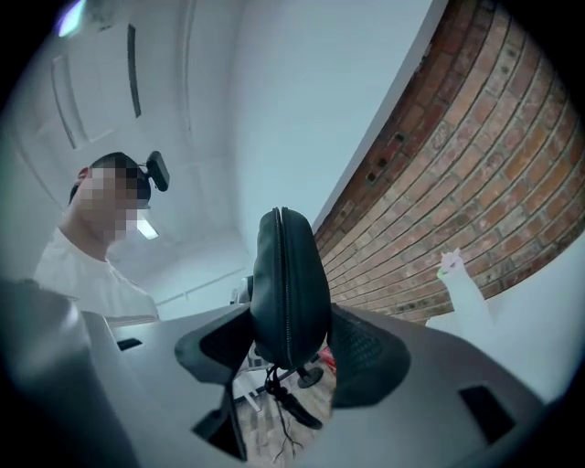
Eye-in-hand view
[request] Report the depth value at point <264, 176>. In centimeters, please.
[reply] around 100.3 cm
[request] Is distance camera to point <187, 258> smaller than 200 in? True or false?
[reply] true
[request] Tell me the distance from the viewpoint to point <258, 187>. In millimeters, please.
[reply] around 1178 mm
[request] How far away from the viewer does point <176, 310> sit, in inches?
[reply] around 73.6 in
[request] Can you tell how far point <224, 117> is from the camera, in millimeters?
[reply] around 1248 mm
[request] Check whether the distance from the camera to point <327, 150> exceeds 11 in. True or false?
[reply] true
